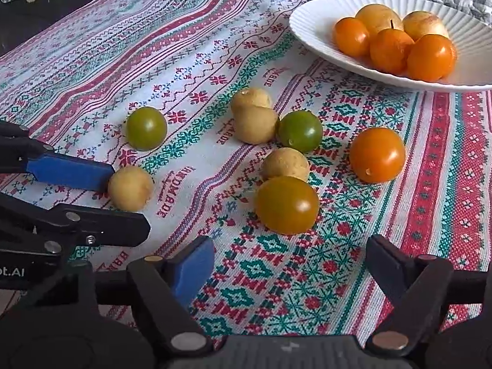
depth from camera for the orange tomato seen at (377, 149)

~183 mm

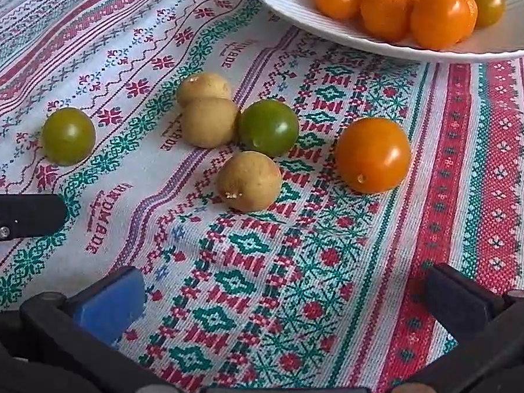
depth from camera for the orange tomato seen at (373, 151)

~173 mm

